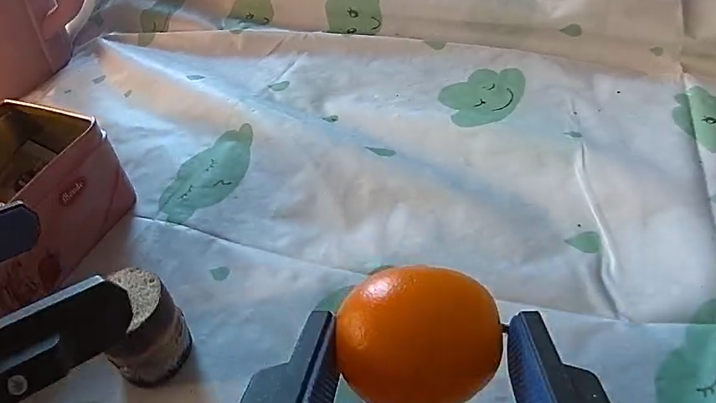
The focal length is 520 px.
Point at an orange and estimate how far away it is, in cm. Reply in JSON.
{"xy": [416, 333], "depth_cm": 10.3}
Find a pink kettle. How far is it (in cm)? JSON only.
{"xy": [17, 1], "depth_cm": 34.2}
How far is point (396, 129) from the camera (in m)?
0.254
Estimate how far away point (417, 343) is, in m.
0.103
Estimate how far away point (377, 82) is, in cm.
29.4
